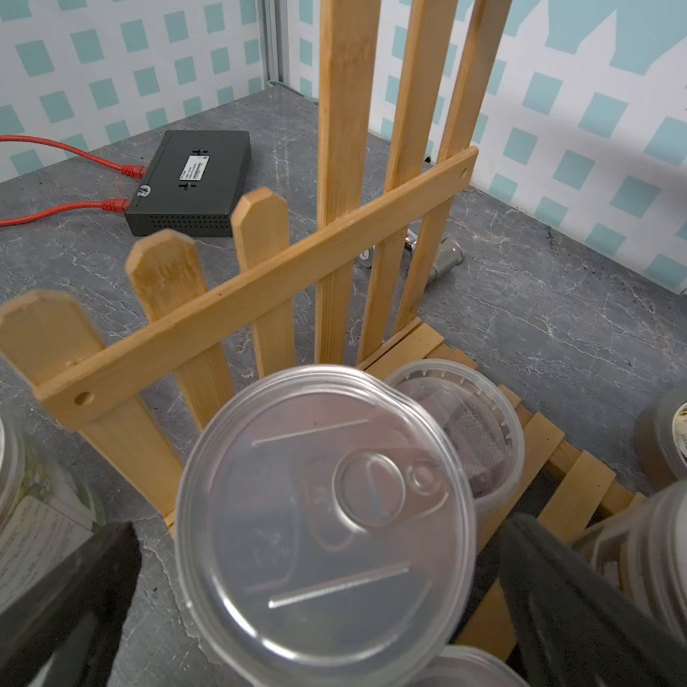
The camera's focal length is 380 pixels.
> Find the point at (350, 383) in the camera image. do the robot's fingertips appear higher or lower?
Lower
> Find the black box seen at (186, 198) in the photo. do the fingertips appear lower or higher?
Lower
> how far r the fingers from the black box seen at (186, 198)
Approximately 35.8 cm
